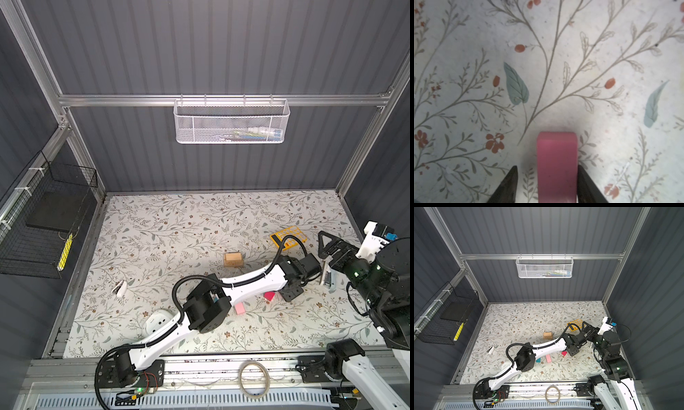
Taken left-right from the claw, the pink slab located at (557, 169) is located 0.8cm to the right.
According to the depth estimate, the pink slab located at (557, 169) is 8.3cm from the camera.
